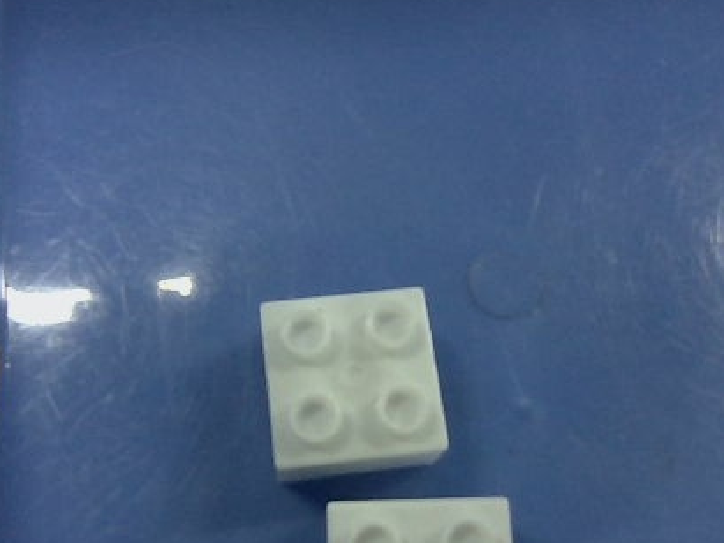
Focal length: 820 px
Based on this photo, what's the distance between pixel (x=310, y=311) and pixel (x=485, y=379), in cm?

About 4.4 cm.

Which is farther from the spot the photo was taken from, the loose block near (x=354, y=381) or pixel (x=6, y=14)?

Pixel (x=6, y=14).

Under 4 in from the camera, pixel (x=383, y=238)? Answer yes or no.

No.

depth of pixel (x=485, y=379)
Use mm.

About 176 mm.

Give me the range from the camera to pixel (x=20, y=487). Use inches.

About 6.3 in.

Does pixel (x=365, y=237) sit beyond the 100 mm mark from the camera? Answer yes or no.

Yes.

